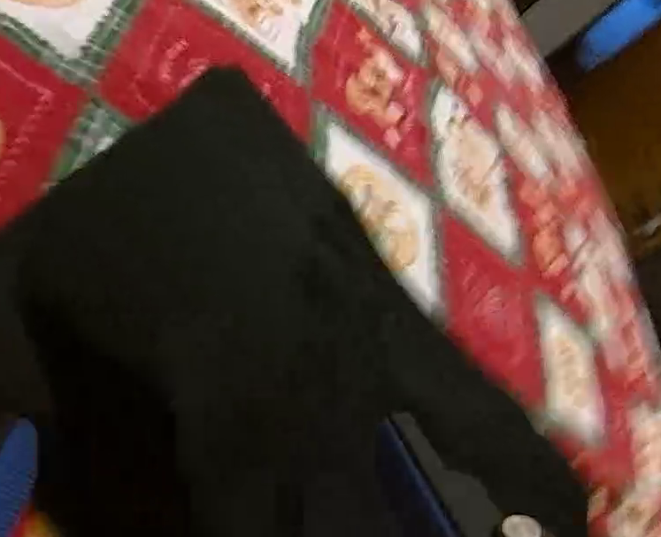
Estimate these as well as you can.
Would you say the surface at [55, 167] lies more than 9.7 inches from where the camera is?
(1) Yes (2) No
(2)
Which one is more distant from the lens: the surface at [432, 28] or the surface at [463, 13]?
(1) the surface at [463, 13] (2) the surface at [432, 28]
(1)
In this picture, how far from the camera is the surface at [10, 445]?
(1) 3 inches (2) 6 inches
(1)
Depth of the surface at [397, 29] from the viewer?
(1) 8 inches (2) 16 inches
(2)
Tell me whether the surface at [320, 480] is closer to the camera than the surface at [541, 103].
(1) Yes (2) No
(1)
